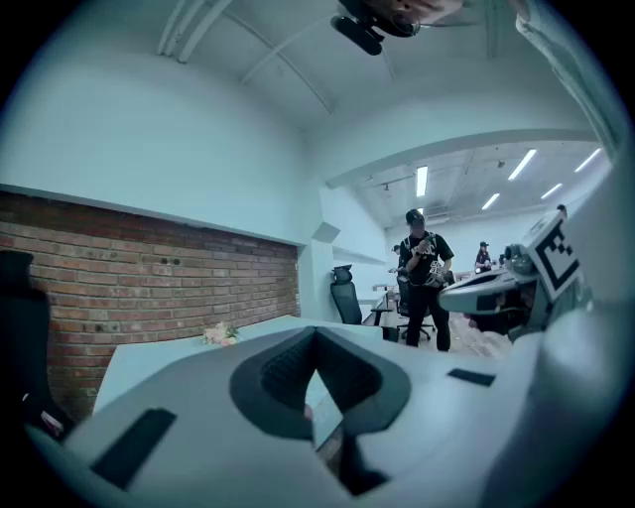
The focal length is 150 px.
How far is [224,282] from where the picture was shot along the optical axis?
89.8 cm

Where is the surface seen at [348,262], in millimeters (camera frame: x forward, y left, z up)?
(2824, -606, -162)

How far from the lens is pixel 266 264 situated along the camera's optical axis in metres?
1.209

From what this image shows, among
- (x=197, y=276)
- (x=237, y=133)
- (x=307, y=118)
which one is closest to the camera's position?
(x=197, y=276)

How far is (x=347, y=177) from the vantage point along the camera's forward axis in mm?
1504

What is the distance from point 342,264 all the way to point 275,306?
1632 mm

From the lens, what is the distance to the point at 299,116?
1539 millimetres

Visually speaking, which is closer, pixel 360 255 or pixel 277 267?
pixel 277 267

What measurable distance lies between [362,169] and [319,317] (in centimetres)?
154.9

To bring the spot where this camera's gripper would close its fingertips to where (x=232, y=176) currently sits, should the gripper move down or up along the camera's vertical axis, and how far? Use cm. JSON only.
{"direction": "up", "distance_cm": 59.4}

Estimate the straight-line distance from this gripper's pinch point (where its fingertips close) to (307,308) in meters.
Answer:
1.413

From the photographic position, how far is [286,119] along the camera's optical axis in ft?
4.863

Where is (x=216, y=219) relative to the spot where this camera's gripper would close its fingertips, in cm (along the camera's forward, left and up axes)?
(67.4, 60.4, 25.8)

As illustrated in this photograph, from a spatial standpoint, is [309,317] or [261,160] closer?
[261,160]

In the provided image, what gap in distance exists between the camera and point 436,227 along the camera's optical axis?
4.531 meters

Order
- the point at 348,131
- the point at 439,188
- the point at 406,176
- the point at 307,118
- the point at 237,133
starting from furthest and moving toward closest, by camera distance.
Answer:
the point at 439,188
the point at 406,176
the point at 307,118
the point at 348,131
the point at 237,133

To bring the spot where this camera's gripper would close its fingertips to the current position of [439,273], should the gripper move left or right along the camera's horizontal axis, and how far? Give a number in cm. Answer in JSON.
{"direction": "right", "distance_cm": 109.9}

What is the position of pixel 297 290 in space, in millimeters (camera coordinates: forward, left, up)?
(1472, 200, -365)

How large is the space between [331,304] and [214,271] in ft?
3.864

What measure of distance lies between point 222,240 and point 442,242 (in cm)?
198.8

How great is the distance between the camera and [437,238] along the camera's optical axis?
133.1 cm

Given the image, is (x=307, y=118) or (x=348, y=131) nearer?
(x=348, y=131)

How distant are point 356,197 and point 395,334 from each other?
2.892 metres

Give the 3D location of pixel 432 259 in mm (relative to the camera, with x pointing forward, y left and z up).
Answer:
(1305, -1169, -55)

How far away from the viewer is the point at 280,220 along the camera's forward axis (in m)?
1.226

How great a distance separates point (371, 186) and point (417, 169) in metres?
1.185

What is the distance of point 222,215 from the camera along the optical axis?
2.677 feet
